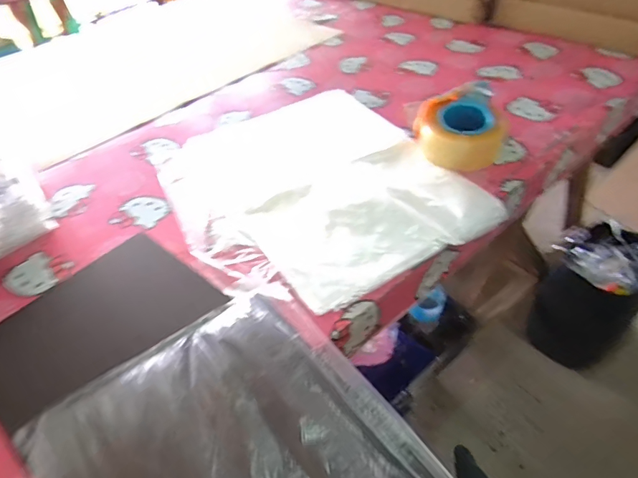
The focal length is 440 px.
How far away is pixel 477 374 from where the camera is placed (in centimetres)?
142.9

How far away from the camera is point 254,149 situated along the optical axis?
0.746 meters

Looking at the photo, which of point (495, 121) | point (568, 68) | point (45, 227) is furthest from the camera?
point (568, 68)

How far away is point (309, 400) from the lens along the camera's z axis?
406 millimetres

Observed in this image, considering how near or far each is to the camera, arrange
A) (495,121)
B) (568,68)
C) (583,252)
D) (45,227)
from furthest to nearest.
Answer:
(583,252) > (568,68) > (495,121) > (45,227)

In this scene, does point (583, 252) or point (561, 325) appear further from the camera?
point (561, 325)

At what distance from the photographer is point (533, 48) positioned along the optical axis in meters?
0.992

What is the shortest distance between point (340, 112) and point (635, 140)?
64.69 inches

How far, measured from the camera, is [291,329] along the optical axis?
46.8 cm

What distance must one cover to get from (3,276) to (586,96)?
98.3 cm

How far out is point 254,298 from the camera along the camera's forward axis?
1.659ft

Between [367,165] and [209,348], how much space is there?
1.217 ft

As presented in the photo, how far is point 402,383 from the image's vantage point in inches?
43.35

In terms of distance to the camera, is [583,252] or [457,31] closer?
[457,31]

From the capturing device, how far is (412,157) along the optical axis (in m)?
0.688

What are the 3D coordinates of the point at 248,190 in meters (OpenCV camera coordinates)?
(-0.108, -0.072, 0.663)

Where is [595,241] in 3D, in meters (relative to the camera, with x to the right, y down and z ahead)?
(0.762, 0.009, 1.265)

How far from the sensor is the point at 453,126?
69.1 centimetres

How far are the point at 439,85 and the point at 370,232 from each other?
1.512 feet

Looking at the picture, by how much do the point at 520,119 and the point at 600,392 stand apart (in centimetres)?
96.7

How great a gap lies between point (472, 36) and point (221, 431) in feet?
3.411

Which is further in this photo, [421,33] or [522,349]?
[522,349]

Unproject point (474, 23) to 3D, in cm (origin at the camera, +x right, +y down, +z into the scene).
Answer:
(36.0, -50.2, 107.1)
